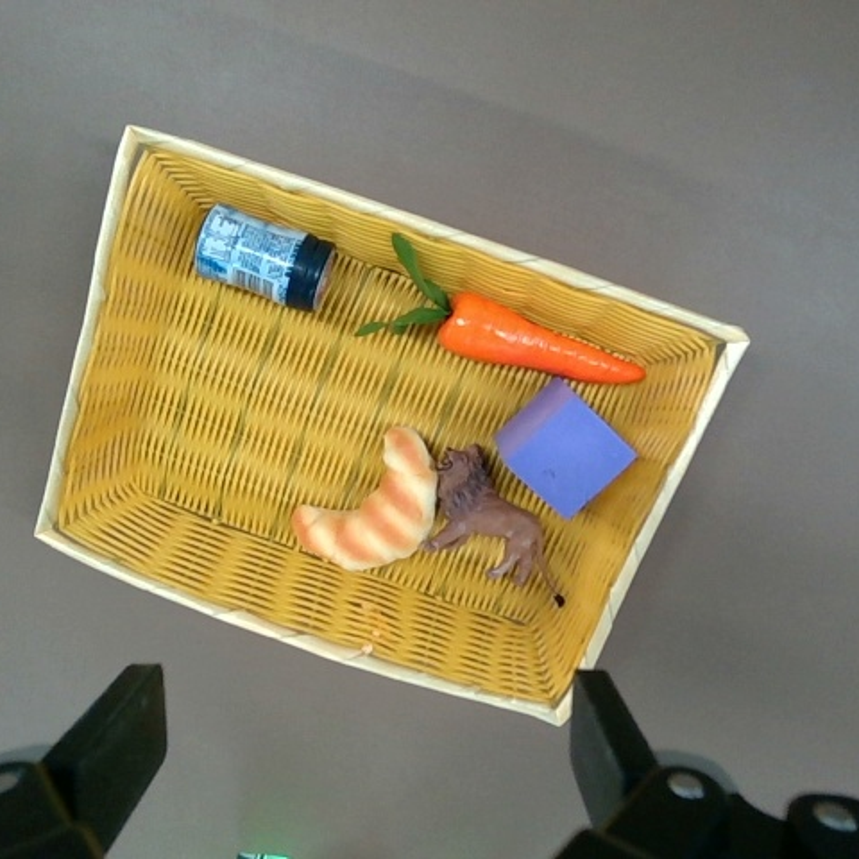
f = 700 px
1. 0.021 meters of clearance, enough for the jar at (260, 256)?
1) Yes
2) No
2
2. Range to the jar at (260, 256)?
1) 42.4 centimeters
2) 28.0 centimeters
1
